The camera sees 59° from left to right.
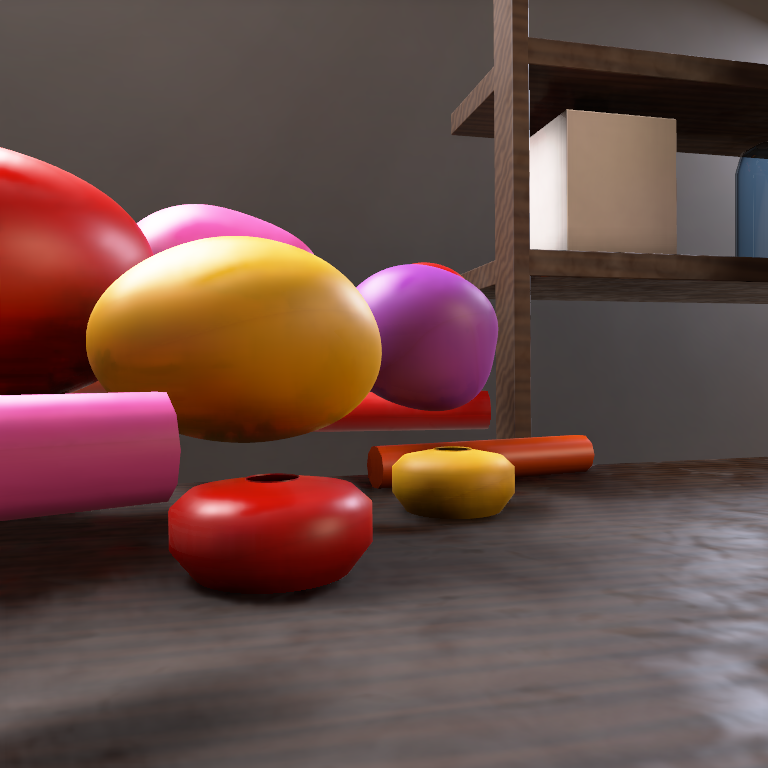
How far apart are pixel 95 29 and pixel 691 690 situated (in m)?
1.561

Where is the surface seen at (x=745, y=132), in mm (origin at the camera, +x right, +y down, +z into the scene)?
(598, -416, 1131)

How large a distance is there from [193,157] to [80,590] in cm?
124.5

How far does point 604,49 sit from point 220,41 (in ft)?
2.860

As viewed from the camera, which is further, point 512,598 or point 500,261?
point 500,261

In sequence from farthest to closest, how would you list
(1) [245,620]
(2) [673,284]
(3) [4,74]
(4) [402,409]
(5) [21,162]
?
(3) [4,74] > (2) [673,284] > (4) [402,409] > (5) [21,162] > (1) [245,620]

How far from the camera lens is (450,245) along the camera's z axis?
1.554 meters

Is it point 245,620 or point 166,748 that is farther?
point 245,620

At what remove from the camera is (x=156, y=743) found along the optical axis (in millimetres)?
200

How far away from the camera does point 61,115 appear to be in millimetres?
1361

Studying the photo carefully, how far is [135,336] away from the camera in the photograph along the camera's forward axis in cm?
37.9

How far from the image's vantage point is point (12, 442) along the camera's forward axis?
220 mm

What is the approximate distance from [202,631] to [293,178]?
4.291 ft

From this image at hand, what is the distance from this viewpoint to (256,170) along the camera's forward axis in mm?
1451

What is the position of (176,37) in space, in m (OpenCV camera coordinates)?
(-0.428, -0.714, 1.410)

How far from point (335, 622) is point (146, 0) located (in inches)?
58.50

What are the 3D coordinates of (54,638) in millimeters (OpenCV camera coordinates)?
(-135, 104, 280)

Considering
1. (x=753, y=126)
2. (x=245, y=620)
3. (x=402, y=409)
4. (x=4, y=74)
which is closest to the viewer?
(x=245, y=620)

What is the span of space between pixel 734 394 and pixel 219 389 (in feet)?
5.482

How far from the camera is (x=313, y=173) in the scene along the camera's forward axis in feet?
4.854

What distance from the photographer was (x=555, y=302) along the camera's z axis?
161.7cm

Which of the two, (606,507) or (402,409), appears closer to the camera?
(606,507)

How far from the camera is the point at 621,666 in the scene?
24.9cm
